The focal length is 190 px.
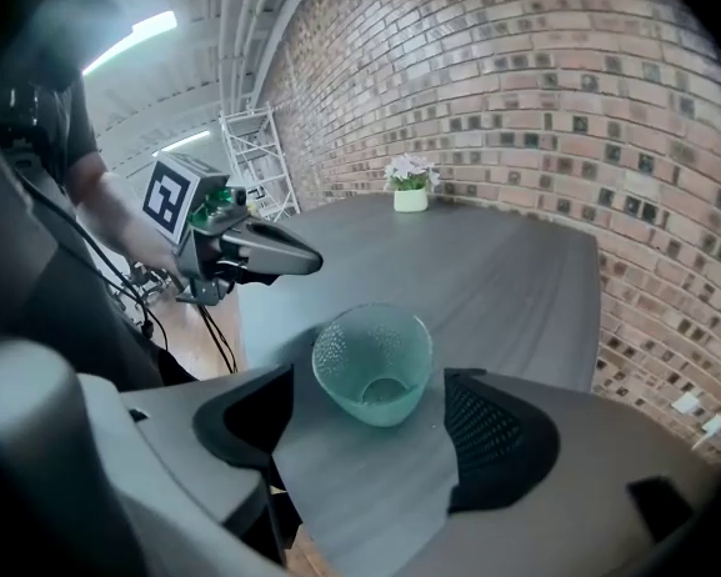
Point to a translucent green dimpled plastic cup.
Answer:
(372, 364)

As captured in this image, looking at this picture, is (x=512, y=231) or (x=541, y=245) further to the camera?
(x=512, y=231)

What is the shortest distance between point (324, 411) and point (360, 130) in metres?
1.200

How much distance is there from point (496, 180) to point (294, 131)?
74.68 inches

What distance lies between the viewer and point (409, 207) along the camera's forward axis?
0.626 meters

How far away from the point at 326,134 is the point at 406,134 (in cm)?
76.1

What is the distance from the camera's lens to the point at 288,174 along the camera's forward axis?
82.98 inches

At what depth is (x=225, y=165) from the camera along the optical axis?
3227 mm

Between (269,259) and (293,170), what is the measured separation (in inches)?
94.08

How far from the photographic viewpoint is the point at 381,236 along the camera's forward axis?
500 millimetres

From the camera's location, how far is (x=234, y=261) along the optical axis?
0.567 ft

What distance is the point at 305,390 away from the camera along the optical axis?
0.654ft

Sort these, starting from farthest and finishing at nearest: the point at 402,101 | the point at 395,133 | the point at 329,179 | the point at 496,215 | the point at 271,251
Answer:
the point at 329,179
the point at 395,133
the point at 402,101
the point at 496,215
the point at 271,251

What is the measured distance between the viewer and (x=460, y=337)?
0.212 meters

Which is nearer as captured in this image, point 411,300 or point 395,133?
point 411,300

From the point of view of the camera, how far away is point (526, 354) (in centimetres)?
16.8

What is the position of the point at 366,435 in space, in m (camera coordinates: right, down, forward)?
(0.005, 0.137, 0.153)

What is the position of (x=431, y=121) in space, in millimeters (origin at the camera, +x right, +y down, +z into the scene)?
(269, -635, 537)
